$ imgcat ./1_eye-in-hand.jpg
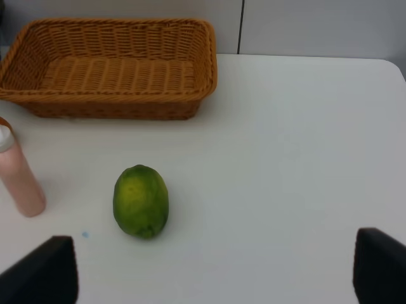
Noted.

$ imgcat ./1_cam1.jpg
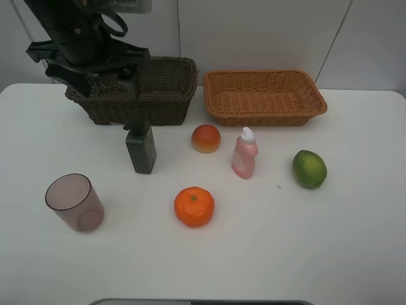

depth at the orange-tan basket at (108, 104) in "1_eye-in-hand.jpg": 20.2 inches
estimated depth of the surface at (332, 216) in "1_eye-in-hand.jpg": 17.6 inches
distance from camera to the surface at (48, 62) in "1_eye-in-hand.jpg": 25.0 inches
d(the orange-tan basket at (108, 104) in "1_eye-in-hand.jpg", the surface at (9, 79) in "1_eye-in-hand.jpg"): 5.7 inches
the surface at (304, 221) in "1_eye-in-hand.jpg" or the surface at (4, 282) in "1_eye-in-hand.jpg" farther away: The surface at (304, 221) in "1_eye-in-hand.jpg"
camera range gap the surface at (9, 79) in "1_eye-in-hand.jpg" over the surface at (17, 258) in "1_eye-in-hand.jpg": 4.9 inches
